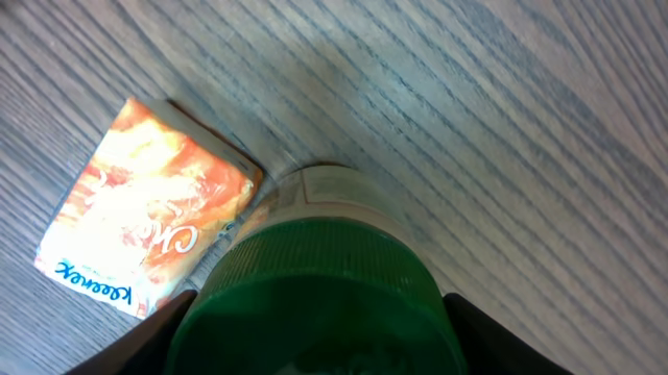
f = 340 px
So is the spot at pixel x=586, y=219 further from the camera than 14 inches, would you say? no
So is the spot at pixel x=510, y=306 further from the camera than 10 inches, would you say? no
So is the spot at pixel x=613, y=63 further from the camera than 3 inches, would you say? yes
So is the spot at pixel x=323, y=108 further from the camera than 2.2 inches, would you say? yes
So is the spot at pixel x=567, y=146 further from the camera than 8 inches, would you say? no
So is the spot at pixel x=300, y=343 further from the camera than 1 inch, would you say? yes
